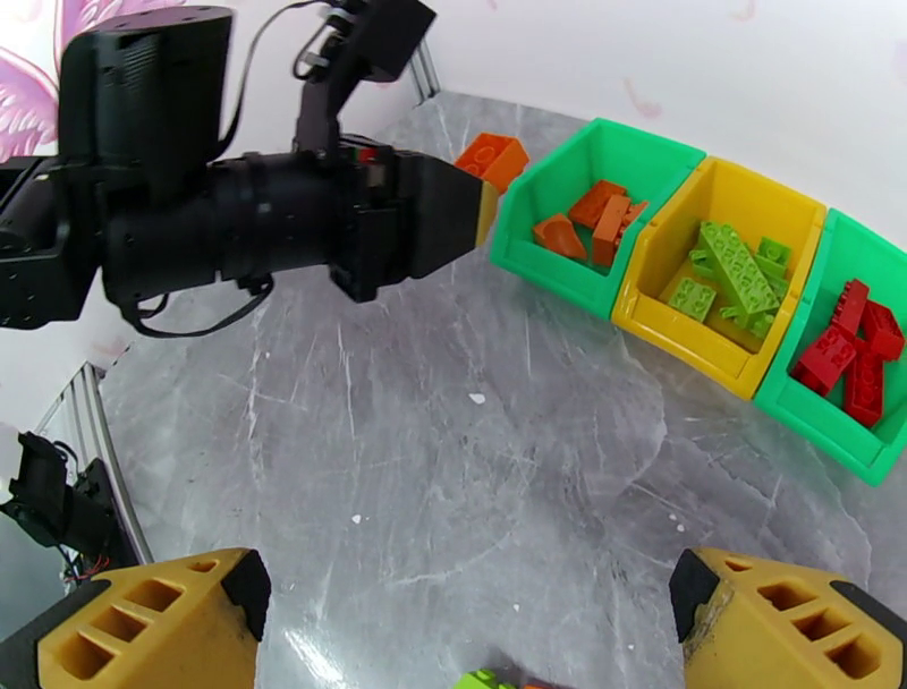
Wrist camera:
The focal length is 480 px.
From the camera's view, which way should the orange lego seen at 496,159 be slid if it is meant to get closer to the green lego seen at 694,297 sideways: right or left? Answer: right
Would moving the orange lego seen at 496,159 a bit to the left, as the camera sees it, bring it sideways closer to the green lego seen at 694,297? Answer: no
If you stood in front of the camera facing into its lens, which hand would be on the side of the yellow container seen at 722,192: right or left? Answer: left
